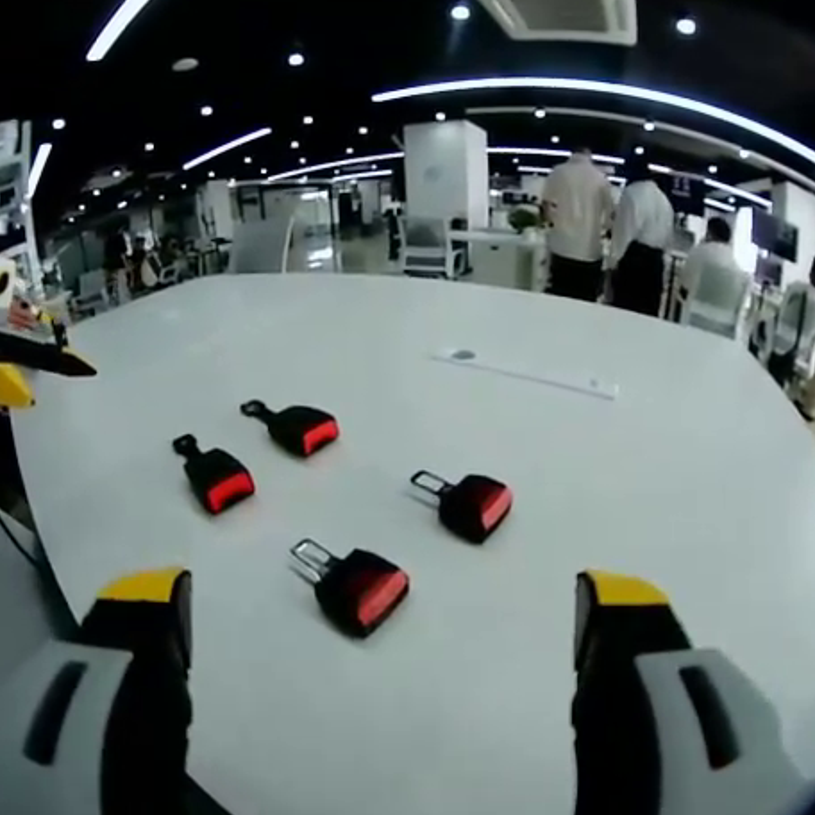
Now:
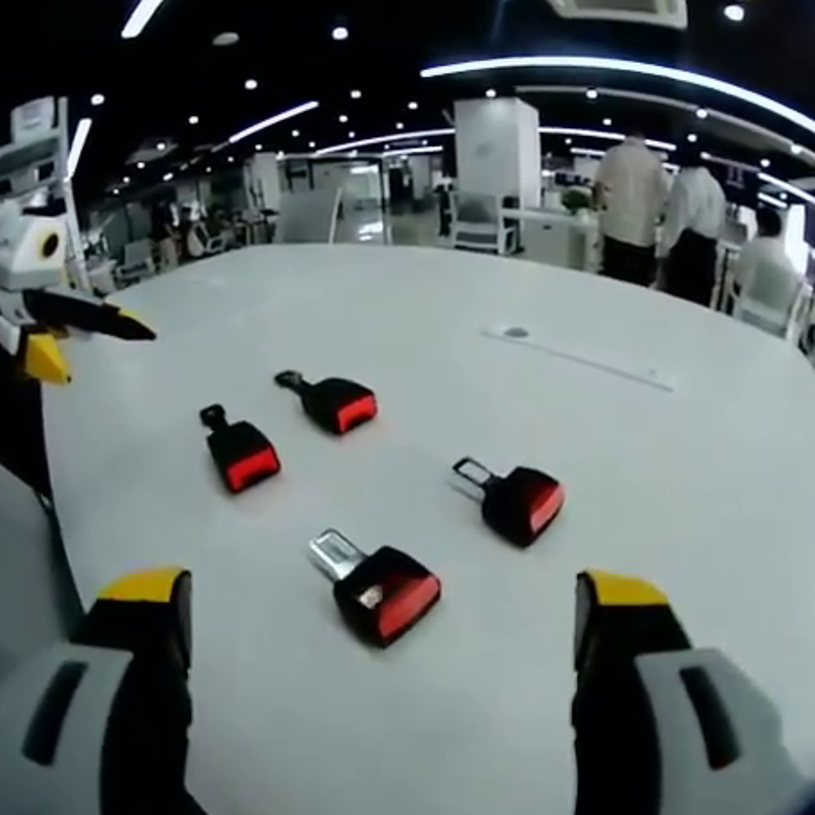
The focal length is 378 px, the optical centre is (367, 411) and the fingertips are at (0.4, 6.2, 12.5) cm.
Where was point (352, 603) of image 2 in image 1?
[332, 601]
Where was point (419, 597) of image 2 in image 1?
[390, 591]
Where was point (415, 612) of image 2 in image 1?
[388, 604]
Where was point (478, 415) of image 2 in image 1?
[430, 434]
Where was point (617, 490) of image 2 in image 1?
[563, 490]
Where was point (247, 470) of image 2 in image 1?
[224, 493]
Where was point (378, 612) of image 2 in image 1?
[355, 607]
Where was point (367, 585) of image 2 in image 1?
[343, 584]
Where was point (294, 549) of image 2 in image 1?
[273, 559]
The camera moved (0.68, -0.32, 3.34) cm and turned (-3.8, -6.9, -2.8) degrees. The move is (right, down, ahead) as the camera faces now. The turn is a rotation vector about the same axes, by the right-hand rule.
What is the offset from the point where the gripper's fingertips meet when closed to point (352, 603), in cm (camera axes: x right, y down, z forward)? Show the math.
Match in image 1: (332, 601)
Lens distortion: noticeable, but triangulation still works here
With the camera's turn undone = (332, 601) rotated by (3.8, 6.9, 2.8) degrees = (370, 569)
Parallax in y = 569 − 603 = -34 px
Pixels from centre = 569 − 411 = 158 px
Depth = (focal length × move down − pixels from centre × move ahead) / parallax = (378 × (-0.32) − 158 × 3.34) / (-34) = (-120.96 − 527.72) / (-34) = -648.68 / (-34) = 19.1 cm
Right of the camera ≈ -0.8 cm
Down from the camera ≈ 10.7 cm
From the fingertips = (right, down, depth) − fingertips = (-0.8, 10.7, 19.1) − (0.4, 6.2, 12.5) = (-1.2, 4.5, 6.6) cm
Between the fingers? no
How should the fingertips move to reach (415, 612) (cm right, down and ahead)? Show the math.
Match in image 1: (388, 604)
Lens distortion: noticeable, but triangulation still works here
With the camera's turn undone = (388, 604) rotated by (3.8, 6.9, 2.8) degrees = (424, 577)
Parallax in y = 577 − 612 = -35 px
Pixels from centre = 577 − 411 = 166 px
Depth = (focal length × move down − pixels from centre × move ahead) / parallax = (378 × (-0.32) − 166 × 3.34) / (-35) = (-120.96 − 554.44) / (-35) = -675.4 / (-35) = 19.3 cm
Right of the camera ≈ 2.7 cm
Down from the camera ≈ 11.5 cm
From the fingertips = (right, down, depth) − fingertips = (2.7, 11.5, 19.3) − (0.4, 6.2, 12.5) = (2.3, 5.3, 6.8) cm
Between the fingers? no
